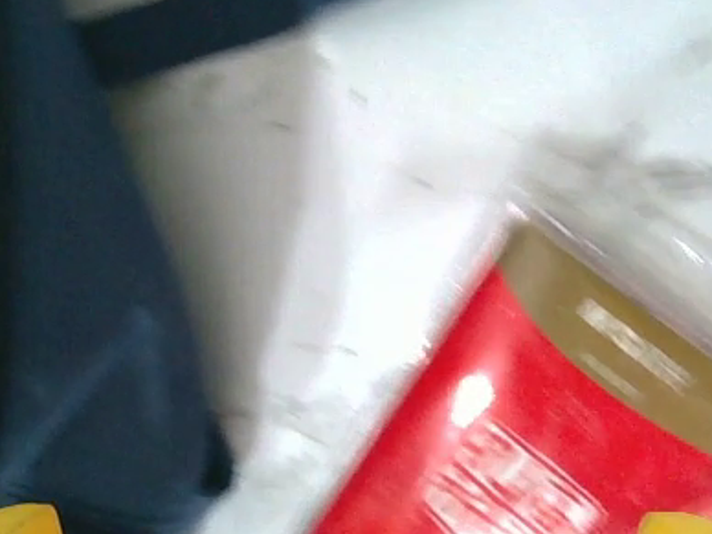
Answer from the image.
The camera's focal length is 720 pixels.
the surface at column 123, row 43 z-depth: 9.7 in.
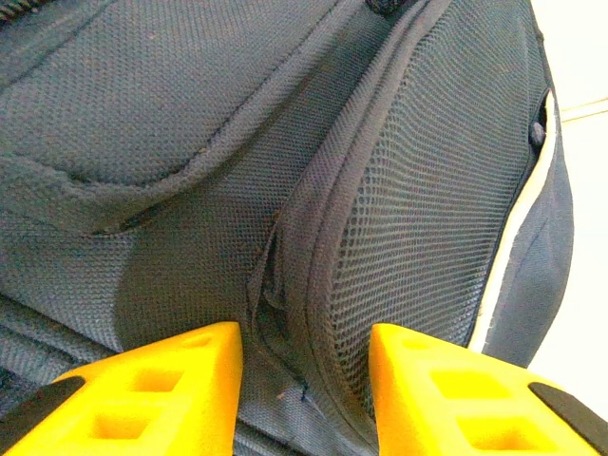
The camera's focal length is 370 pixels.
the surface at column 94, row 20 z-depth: 2.7 in.
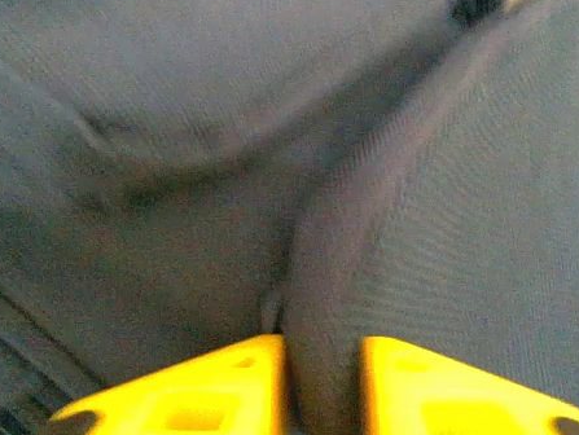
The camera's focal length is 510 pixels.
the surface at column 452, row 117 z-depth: 4.7 in.
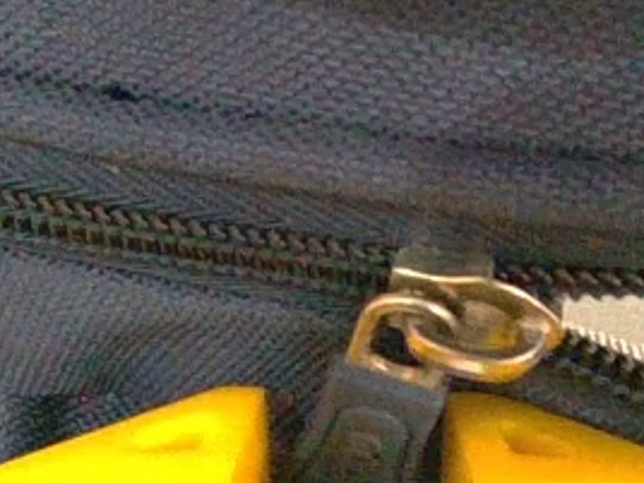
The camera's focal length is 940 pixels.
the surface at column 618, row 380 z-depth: 3.7 in.
